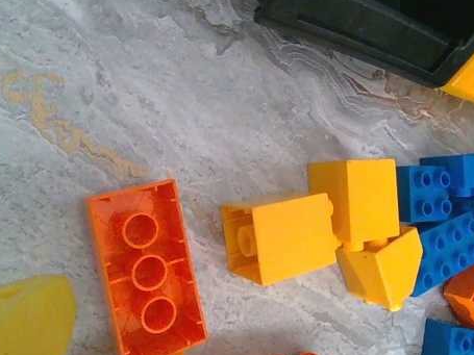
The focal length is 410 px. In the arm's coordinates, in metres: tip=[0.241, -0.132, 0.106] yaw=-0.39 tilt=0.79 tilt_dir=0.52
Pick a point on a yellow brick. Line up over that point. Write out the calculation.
Yellow brick: at (279, 235)
Going straight down, the gripper lands at: (175, 261)
Error right in the image ≈ 0.040 m
Error up in the image ≈ 0.009 m
Image right, in the arm's axes = (cos(yaw), sin(yaw)) = (cos(-0.39), sin(-0.39)) = (0.925, -0.380)
Image up, in the arm's axes = (-sin(yaw), cos(yaw)) = (0.380, 0.925)
Move = error right × image right + error up × image up = 0.040 × (0.925, -0.380) + 0.009 × (0.380, 0.925) = (0.040, -0.007) m
Target = tip + move = (0.241, -0.132) + (0.040, -0.007) = (0.281, -0.139) m
Length of the move = √(0.040² + (-0.007)²) = 0.041 m
Lined up to begin with (within 0.02 m)? 0.041 ≥ 0.02, so no
